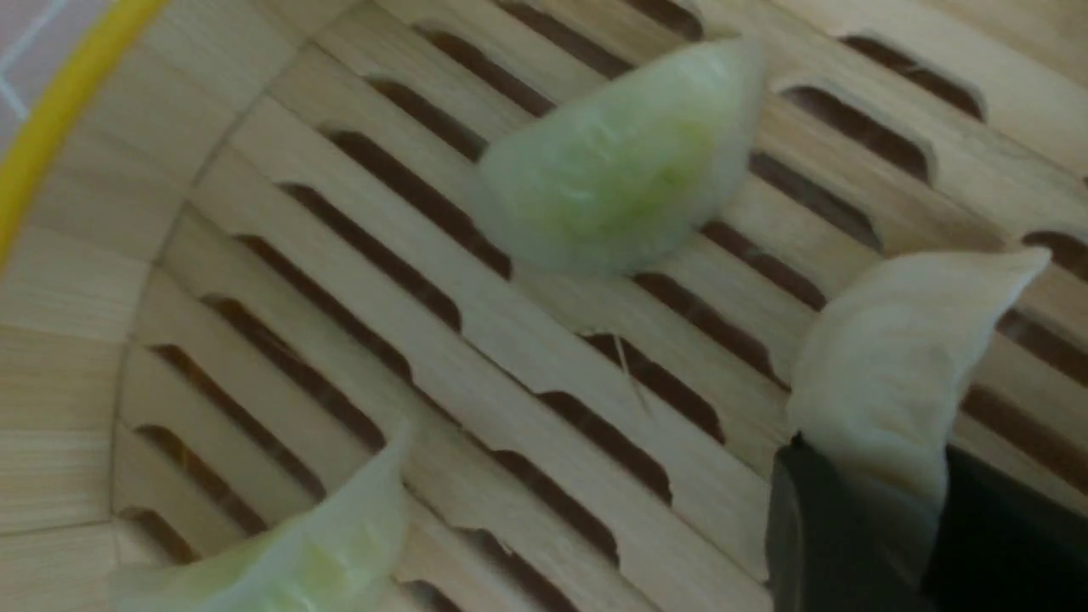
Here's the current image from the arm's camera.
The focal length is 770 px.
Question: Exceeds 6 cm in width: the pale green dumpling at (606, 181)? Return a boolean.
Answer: False

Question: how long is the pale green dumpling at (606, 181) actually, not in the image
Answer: 5 cm

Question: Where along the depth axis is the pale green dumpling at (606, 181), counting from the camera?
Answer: 13 cm

